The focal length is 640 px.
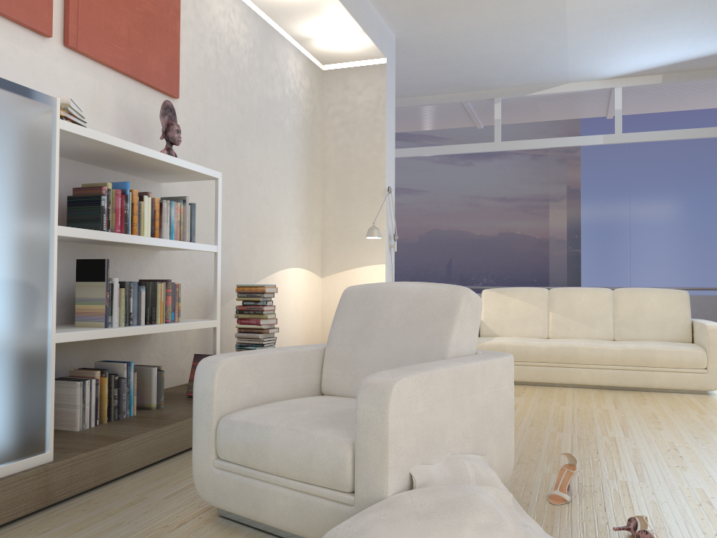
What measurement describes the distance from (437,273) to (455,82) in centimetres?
605

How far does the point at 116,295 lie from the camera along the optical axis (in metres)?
3.19

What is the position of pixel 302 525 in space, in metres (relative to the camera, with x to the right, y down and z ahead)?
(-0.18, 0.81, 2.03)

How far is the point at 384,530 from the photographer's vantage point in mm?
1693

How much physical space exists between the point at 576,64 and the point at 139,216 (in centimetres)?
628

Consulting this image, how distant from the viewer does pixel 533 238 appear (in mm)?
14950

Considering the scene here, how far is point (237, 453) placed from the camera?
2220 mm

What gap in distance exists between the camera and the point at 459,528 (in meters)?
1.73

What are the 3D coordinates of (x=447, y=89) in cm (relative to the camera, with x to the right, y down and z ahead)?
(123, -247, 884)

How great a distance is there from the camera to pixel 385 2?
617 centimetres

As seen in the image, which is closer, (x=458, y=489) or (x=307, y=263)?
(x=458, y=489)

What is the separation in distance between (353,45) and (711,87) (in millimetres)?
5105

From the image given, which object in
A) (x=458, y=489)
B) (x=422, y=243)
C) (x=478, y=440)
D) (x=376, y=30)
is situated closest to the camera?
(x=458, y=489)

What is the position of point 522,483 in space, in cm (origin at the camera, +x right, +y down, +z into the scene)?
(70, 92, 275)

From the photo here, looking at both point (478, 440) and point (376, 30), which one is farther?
point (376, 30)

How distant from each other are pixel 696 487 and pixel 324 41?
505 centimetres

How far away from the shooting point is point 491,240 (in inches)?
572

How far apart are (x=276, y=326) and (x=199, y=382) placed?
344 cm

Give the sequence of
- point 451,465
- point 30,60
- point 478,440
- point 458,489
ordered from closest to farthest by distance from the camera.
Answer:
point 458,489 < point 451,465 < point 478,440 < point 30,60

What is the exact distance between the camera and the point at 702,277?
8.01 metres

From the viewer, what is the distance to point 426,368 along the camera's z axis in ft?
6.71

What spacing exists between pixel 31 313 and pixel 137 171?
1.63 m

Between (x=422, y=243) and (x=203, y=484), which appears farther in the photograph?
(x=422, y=243)
